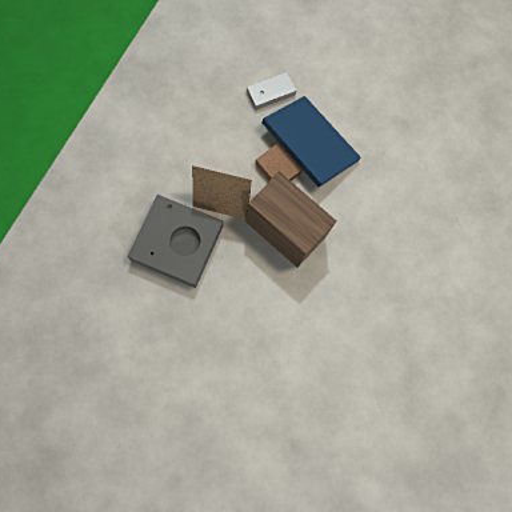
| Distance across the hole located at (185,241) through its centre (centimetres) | 4 centimetres |
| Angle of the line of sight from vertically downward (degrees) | 14° |
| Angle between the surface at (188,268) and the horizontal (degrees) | 0° |
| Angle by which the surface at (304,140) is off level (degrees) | 17° |
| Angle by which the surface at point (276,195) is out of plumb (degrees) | 90° |
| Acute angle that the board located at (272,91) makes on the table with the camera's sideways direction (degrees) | 23° |
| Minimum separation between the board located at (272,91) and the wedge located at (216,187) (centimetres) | 14 centimetres |
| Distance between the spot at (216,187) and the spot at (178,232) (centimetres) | 8 centimetres |
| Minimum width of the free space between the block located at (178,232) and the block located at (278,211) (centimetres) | 3 centimetres |
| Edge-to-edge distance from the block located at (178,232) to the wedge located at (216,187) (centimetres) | 1 centimetre |
